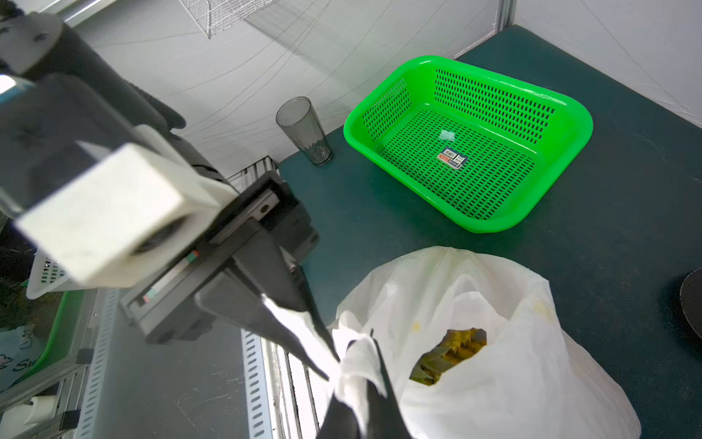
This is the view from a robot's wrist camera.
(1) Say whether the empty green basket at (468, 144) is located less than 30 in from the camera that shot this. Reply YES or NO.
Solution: YES
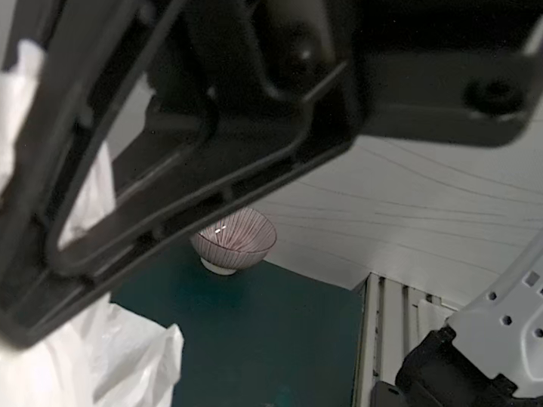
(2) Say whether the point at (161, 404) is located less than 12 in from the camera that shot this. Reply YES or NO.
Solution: YES
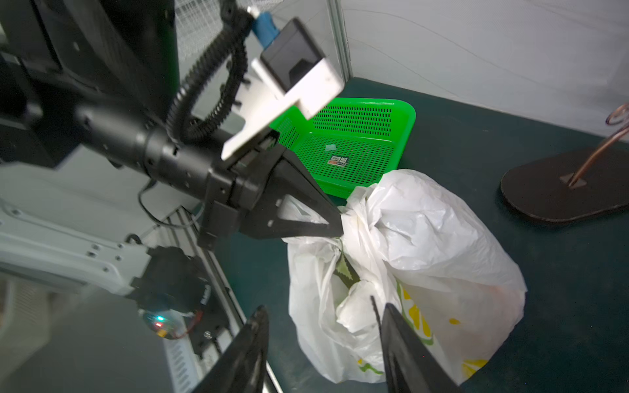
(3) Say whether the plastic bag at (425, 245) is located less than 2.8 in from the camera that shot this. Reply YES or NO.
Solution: NO
